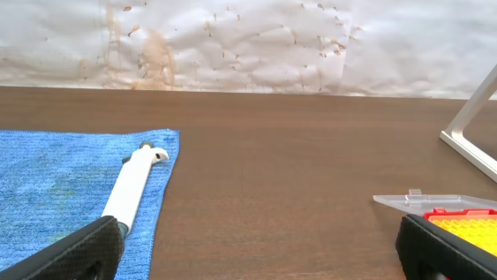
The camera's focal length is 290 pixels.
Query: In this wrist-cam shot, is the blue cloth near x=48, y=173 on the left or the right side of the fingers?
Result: left
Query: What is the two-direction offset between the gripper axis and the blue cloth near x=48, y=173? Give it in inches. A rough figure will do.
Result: left: 11, down: 5
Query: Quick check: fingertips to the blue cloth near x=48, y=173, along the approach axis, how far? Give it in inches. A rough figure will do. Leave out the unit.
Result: 8
